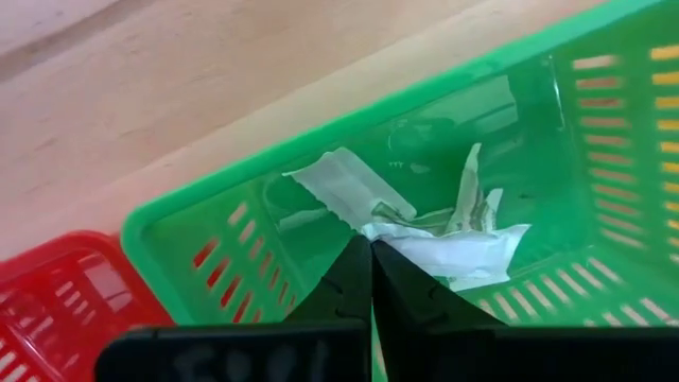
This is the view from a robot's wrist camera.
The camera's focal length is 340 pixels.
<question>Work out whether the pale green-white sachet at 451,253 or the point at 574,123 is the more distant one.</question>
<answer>the point at 574,123</answer>
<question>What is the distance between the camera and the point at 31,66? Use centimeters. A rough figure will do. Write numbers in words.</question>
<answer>twelve centimetres</answer>
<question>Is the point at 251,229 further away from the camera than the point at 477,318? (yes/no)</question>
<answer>yes</answer>
